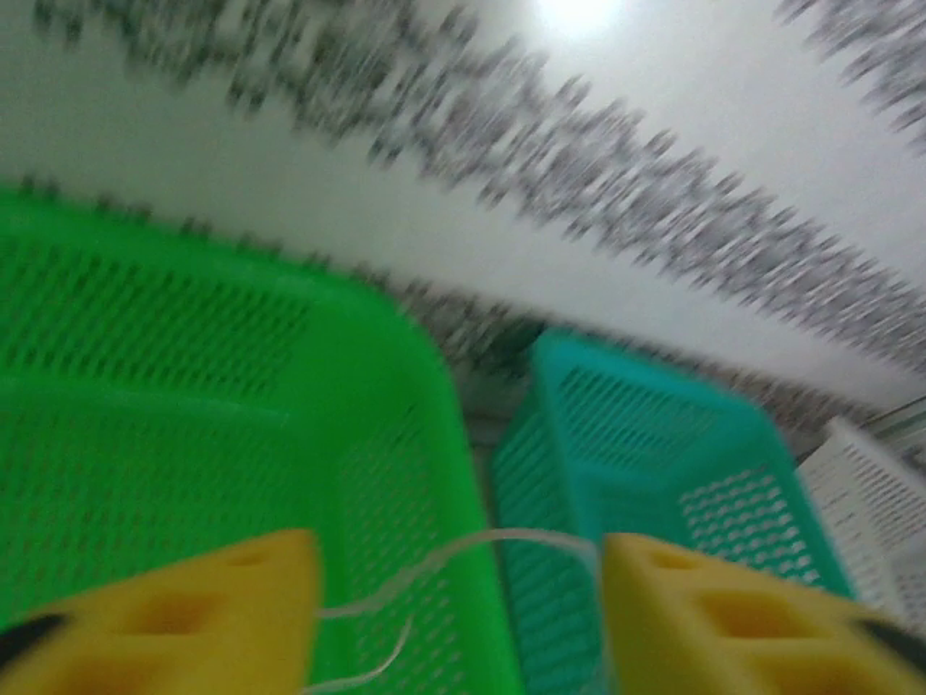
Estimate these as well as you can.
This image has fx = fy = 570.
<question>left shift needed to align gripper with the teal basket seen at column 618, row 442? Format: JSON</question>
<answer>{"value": false}</answer>
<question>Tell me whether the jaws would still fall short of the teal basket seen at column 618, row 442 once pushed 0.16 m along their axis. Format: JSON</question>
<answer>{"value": true}</answer>
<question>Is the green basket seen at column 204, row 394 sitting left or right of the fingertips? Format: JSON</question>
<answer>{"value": "left"}</answer>
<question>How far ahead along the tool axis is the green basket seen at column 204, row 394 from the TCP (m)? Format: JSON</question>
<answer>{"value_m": 0.192}</answer>
